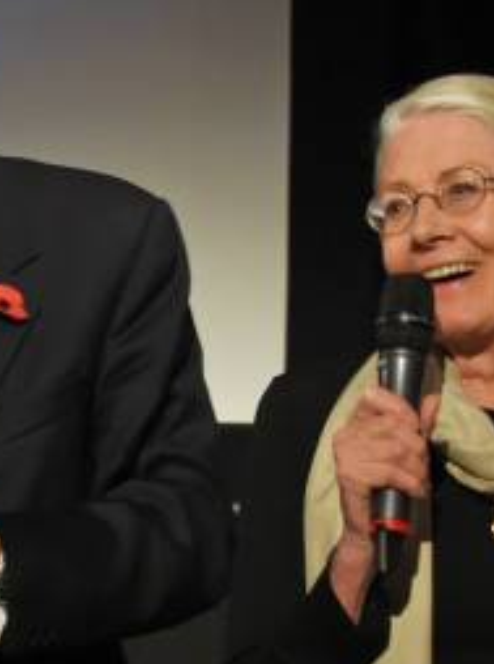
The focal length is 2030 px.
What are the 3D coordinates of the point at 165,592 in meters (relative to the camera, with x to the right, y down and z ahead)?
(-0.07, 0.22, 1.69)

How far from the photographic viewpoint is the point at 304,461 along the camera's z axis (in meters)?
1.81

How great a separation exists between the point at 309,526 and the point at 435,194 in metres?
0.31

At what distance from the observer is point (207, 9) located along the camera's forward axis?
474 centimetres

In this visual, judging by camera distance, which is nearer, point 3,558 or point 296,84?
point 3,558

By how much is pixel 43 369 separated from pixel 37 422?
0.05 metres

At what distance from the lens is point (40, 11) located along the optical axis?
4.72m

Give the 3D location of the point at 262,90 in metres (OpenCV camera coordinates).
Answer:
(0.04, -0.56, 4.74)

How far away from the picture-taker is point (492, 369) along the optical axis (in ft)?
5.96

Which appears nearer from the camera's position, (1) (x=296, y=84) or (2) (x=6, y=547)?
(2) (x=6, y=547)

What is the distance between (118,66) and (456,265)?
10.0 ft

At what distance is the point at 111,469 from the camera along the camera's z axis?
1726mm

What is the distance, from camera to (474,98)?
1.80m

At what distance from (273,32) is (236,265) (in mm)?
542

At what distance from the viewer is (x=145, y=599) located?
1666 millimetres

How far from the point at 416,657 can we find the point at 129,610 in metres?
0.25

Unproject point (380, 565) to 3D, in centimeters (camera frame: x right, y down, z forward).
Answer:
(10, 18, 157)

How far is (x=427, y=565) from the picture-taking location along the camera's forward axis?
1723 millimetres

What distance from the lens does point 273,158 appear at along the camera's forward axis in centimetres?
473

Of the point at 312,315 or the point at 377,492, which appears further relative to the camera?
the point at 312,315

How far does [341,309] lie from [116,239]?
9.75ft
